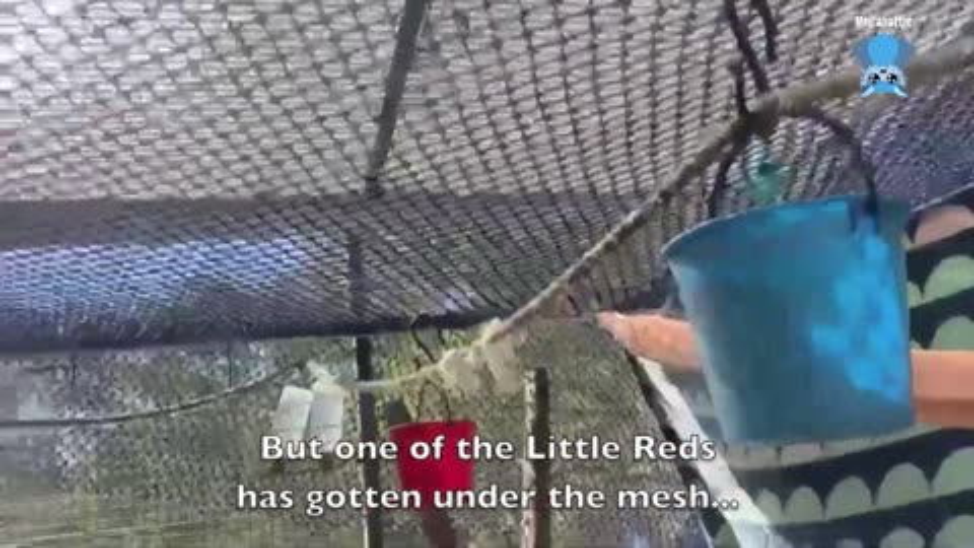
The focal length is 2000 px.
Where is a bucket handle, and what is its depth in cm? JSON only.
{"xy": [853, 149], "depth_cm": 145.3}
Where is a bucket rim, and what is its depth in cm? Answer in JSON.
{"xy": [766, 212], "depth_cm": 144.4}
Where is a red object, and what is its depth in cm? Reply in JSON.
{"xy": [433, 467], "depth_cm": 298.3}
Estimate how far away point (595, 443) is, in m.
3.03
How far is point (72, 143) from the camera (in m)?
2.02
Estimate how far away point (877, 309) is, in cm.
145.0
